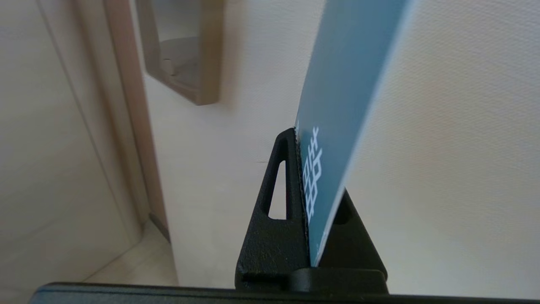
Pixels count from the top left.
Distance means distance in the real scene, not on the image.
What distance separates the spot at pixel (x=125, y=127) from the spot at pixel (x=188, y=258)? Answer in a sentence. I get 417 millimeters.
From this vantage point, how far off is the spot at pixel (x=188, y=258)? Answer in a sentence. That's 543 millimeters.
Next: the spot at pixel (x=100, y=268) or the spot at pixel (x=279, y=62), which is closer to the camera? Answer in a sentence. The spot at pixel (x=279, y=62) sits closer.
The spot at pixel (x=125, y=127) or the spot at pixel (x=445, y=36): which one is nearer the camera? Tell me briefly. the spot at pixel (x=445, y=36)
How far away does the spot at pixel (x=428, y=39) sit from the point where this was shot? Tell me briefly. Approximately 116 millimeters.
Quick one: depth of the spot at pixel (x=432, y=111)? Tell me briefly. Somewhere near 130 millimeters.
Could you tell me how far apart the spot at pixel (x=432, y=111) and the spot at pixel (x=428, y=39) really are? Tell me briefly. Roughly 33 millimeters in a straight line.
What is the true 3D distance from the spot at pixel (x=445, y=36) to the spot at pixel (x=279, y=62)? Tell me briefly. Around 89 millimeters, point to point.
